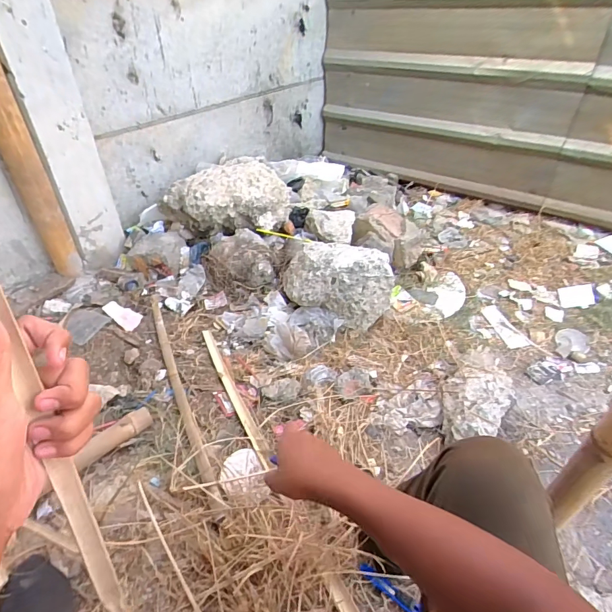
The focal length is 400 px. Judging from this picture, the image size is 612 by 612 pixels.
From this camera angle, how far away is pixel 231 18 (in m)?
1.512

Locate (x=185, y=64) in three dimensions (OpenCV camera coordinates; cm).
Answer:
(-44.2, -88.6, 146.7)

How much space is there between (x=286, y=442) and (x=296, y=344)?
638 mm

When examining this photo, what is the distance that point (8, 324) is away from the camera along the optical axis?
25.4 cm

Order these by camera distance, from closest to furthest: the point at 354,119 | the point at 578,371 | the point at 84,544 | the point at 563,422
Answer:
the point at 84,544
the point at 563,422
the point at 578,371
the point at 354,119

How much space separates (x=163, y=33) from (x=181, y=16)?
8.9 centimetres

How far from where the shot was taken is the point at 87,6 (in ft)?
3.850

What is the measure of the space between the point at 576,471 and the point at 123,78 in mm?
1599

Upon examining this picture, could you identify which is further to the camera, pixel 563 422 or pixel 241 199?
pixel 241 199

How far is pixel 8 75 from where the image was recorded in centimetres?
104.3

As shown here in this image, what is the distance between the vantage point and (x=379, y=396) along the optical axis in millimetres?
1093

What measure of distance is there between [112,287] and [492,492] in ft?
4.322

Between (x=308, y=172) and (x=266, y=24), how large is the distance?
1.982ft

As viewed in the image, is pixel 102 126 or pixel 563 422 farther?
pixel 102 126

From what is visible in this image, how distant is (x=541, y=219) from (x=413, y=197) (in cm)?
54.2

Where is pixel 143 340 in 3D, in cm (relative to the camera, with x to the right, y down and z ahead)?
(-49.3, 10.5, 121.0)

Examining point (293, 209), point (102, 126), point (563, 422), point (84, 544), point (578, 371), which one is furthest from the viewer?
point (293, 209)

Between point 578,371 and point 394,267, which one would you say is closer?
point 578,371

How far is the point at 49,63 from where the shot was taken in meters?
1.109

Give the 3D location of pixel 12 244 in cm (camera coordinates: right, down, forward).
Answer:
(-94.6, -19.6, 128.5)

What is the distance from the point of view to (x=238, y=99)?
1.715 meters

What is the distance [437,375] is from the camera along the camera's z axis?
1129 millimetres

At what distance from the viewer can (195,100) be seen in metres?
1.566
